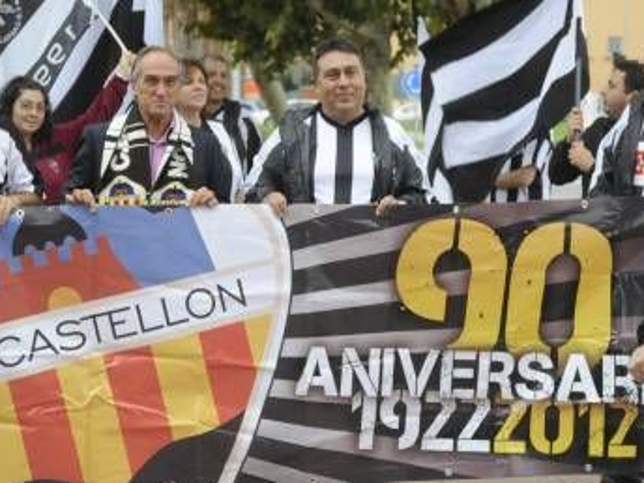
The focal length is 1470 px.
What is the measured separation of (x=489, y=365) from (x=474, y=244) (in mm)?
533

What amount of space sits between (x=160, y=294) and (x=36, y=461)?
861 mm

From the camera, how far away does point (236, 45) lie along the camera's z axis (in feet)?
69.6

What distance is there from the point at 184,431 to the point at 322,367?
65cm

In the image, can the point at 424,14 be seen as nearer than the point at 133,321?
No

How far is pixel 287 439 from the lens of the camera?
6329mm

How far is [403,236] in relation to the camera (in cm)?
638

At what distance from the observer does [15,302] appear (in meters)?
6.12

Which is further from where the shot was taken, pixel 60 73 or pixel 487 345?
pixel 60 73

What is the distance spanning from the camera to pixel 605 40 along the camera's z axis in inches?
3034

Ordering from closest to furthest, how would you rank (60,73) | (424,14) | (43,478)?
(43,478) < (60,73) < (424,14)

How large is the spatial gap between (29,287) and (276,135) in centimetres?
134

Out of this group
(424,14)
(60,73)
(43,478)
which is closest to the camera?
(43,478)

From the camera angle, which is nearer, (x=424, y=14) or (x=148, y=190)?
(x=148, y=190)

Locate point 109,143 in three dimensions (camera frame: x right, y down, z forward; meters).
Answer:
(-0.93, -0.43, 6.39)

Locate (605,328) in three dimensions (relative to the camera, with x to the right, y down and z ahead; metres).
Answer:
(1.25, 0.38, 6.47)

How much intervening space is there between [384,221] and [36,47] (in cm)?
285

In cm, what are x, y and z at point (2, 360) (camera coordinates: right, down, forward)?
(-133, 49, 611)

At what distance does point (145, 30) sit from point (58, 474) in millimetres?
3342

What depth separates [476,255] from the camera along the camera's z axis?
6.41m

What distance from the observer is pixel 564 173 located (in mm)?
8369

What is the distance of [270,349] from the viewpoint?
20.7 ft

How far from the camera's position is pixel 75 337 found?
20.2 feet
